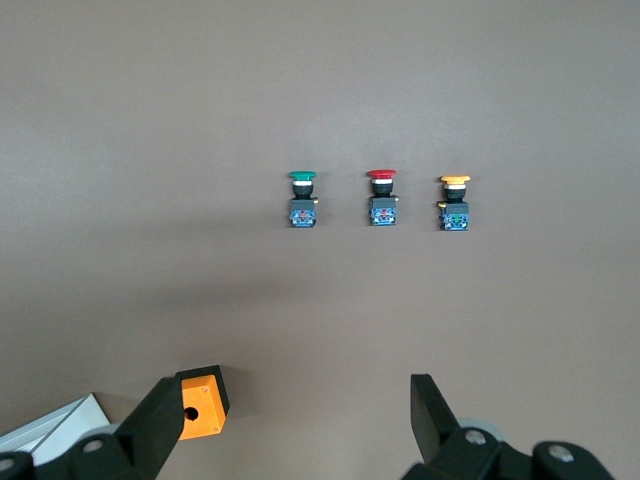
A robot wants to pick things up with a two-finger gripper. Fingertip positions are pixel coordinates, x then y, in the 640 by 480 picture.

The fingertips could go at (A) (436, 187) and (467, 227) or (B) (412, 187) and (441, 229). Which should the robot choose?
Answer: A

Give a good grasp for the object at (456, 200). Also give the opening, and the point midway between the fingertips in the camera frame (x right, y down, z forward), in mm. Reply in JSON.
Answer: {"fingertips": [[430, 203], [470, 202]], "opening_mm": 58, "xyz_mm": [185, -56, 557]}

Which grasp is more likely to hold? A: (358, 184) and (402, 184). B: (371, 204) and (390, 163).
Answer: A

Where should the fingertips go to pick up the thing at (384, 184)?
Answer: [[363, 198], [402, 197]]

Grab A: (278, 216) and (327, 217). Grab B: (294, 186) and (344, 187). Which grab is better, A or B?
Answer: A

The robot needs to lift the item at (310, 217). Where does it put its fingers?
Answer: [[284, 211], [322, 212]]

